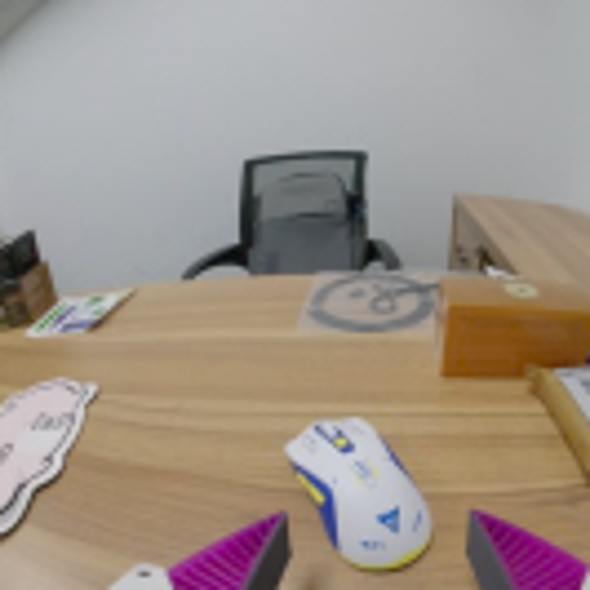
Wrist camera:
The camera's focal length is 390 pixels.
How far does the spot at (552, 326) lie from the point of view of this shot? I need it in mm. Answer in a sentence. Answer: It's 290 mm away.
Find the distance between the spot at (525, 130) and the camera. I need it in mm. Answer in a sentence. Answer: The depth is 1312 mm.
What's the z-distance of the spot at (192, 241) from the camera? I need it in mm. Tell me briefly. Answer: About 1851 mm from the camera.
Checking: how far is the spot at (534, 206) from my camera right now? I need it in mm. Tell me briefly. Answer: 1067 mm.
The spot at (326, 343) closer than 190 mm to the lens? Answer: no
whats closer to the camera the spot at (117, 468) or the spot at (534, 250)
Tell me briefly. Answer: The spot at (117, 468), by the look of it.
If you stretched a string from the spot at (534, 206) straight to the spot at (117, 468), how long would it be? I need it in mm. Tell me briefly. Answer: Approximately 1285 mm.
